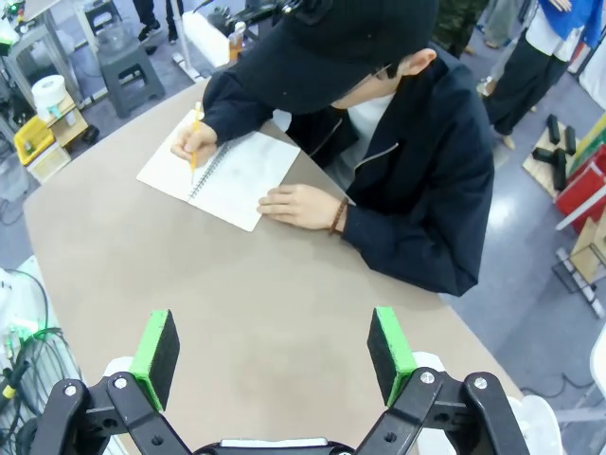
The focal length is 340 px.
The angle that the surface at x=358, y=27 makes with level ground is 88°.
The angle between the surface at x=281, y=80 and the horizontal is 67°.
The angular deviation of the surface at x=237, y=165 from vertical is 90°.
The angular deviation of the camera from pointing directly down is 26°.
